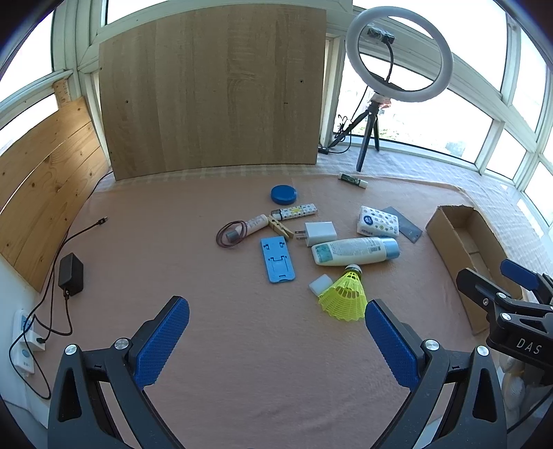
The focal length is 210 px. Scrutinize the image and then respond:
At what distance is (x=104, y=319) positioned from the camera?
224mm

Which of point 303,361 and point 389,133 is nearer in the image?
point 303,361

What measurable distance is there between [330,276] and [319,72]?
1.407 feet

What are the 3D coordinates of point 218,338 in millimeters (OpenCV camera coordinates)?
(-73, 127, 235)

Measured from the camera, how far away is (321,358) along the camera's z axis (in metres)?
0.224

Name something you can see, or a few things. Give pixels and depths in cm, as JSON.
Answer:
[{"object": "blue round lid", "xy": [284, 194], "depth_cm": 40.1}, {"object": "blue phone stand", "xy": [277, 260], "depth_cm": 31.1}, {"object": "pink cloth", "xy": [225, 345], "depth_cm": 23.0}, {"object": "white charger", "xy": [320, 233], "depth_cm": 32.7}, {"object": "yellow shuttlecock", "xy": [346, 294], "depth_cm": 24.3}, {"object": "white lotion bottle", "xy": [353, 251], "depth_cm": 30.1}]

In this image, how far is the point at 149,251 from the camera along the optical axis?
31.3cm

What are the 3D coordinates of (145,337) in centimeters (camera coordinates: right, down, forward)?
(-5.4, 4.2, 6.7)

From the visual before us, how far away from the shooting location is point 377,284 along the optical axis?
29.4cm

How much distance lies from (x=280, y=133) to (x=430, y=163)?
592mm

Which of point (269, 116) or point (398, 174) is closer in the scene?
point (269, 116)

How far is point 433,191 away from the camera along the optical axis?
0.480 m

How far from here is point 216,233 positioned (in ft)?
1.133

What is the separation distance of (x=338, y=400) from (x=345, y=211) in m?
0.326

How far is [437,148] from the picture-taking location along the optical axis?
65.7 centimetres

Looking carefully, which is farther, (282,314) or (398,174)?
(398,174)

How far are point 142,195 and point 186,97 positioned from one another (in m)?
0.244

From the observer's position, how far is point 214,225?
0.359 metres
